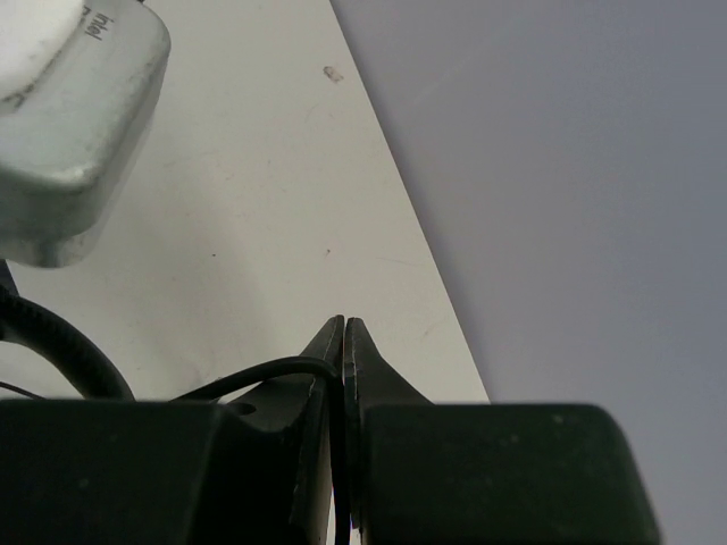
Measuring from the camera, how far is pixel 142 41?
0.237 feet

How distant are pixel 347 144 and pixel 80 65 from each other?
0.559 metres

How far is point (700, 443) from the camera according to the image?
0.452 m

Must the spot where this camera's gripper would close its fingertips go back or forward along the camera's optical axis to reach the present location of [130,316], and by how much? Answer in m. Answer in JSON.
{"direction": "forward", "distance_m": 0.243}

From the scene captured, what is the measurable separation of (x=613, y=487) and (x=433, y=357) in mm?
568

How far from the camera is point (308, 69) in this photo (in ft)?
1.945

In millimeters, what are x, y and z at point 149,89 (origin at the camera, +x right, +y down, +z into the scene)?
(-37, -32, 75)

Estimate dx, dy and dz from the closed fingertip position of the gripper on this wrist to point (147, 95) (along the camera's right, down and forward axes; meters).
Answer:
(-0.031, -0.048, -0.074)

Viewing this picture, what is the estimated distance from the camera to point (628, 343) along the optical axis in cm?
48.0

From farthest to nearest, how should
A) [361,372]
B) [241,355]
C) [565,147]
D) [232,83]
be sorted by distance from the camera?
[232,83] > [565,147] > [241,355] > [361,372]

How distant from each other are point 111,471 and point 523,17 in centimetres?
56.7

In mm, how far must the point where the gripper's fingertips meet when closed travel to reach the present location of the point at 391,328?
414

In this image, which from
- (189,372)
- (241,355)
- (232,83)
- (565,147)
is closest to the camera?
(189,372)

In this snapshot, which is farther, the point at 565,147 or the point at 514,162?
the point at 514,162

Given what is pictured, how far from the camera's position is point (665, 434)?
475mm

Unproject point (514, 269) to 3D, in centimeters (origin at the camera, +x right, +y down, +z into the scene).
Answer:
(19.0, -1.2, 56.1)

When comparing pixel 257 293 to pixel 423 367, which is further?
pixel 423 367

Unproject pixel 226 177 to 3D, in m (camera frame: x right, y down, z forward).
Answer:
(-0.149, -0.110, 0.483)

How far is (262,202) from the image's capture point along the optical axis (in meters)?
0.500

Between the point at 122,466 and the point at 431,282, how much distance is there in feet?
1.973

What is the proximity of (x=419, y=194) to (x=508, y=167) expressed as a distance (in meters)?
0.144

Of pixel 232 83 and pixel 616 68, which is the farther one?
pixel 232 83

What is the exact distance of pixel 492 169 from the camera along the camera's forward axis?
548 millimetres

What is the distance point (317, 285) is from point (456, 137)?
264 mm

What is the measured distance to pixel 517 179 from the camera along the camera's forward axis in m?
0.528

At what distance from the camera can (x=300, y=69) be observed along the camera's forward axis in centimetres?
58.5

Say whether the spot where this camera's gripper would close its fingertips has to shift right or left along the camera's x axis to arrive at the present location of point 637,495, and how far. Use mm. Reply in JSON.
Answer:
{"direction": "right", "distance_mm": 26}
